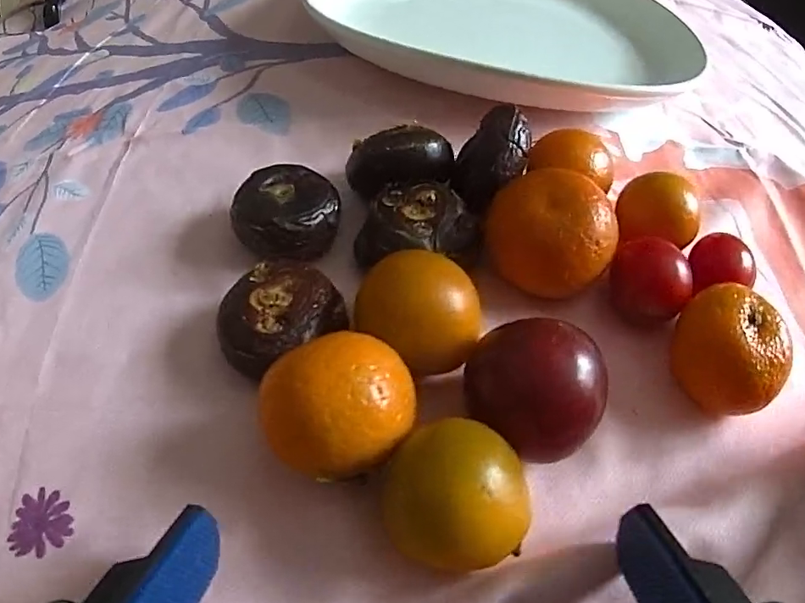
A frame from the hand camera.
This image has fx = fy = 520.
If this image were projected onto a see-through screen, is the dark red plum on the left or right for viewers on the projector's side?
right
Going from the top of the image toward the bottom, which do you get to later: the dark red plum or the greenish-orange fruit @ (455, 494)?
the greenish-orange fruit
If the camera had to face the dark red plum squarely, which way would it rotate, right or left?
right
